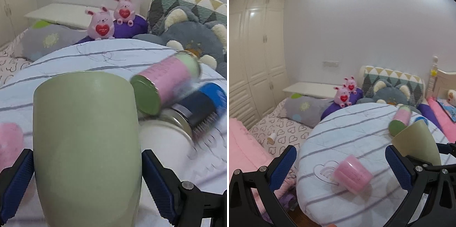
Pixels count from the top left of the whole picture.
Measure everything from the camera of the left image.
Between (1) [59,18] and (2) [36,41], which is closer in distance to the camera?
(2) [36,41]

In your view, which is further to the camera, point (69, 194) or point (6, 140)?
point (6, 140)

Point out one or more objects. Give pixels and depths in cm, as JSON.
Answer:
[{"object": "green lid", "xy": [146, 96], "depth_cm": 24.4}]

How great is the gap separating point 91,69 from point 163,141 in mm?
218

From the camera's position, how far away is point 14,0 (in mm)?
1275

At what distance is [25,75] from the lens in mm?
313

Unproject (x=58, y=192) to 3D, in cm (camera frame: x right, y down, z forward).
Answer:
(-2.8, 4.4, 8.2)

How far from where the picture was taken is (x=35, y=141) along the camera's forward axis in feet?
0.32

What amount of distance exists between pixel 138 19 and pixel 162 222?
92.3 cm

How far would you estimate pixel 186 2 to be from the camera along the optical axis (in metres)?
0.73

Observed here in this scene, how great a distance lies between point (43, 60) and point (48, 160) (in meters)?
0.33

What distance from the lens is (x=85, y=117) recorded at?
89 millimetres

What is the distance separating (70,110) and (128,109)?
0.04 meters

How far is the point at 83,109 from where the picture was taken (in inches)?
3.52

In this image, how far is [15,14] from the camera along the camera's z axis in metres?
1.38

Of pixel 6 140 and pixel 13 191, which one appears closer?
pixel 13 191

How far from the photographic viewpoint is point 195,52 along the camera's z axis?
709mm

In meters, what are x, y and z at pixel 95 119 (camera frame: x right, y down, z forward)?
(-0.009, 0.003, 0.090)
